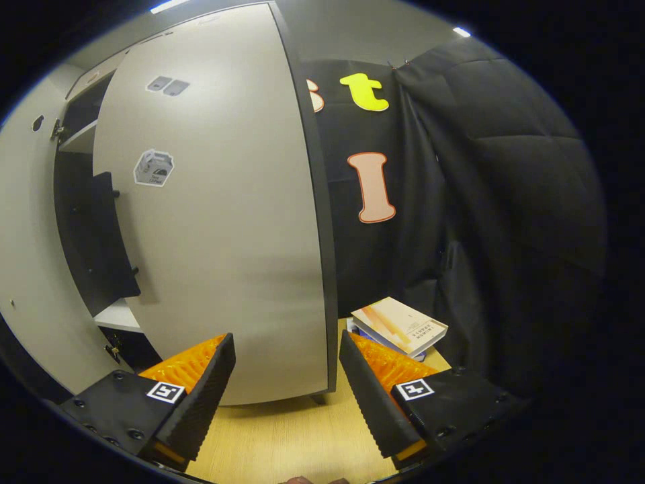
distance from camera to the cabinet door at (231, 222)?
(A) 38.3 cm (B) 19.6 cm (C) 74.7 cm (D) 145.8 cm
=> B
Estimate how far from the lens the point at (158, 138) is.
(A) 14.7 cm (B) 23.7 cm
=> A
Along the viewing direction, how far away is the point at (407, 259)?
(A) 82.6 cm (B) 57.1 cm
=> A
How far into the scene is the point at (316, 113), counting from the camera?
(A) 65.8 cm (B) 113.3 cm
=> A
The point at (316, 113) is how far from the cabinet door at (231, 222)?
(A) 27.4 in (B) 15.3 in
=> A
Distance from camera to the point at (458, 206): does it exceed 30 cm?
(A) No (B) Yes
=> B
